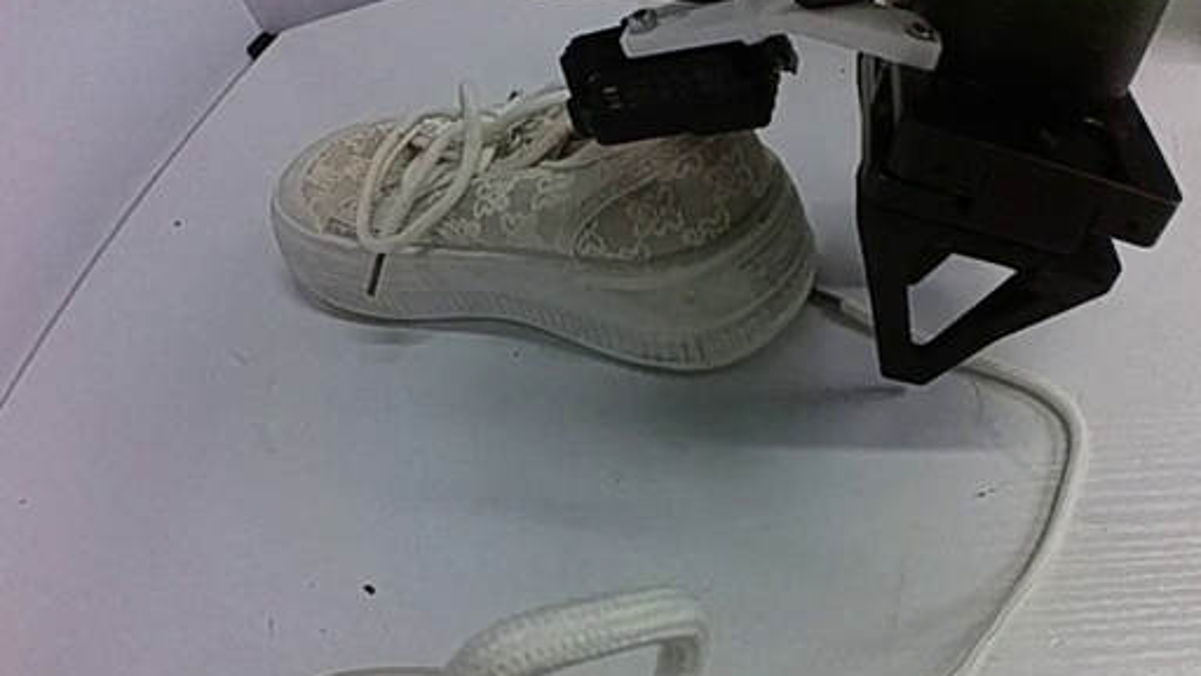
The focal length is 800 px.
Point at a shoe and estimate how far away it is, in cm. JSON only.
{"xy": [660, 254], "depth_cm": 23.5}
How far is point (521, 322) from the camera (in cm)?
29.7
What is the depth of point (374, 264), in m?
0.27
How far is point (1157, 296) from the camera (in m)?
0.23
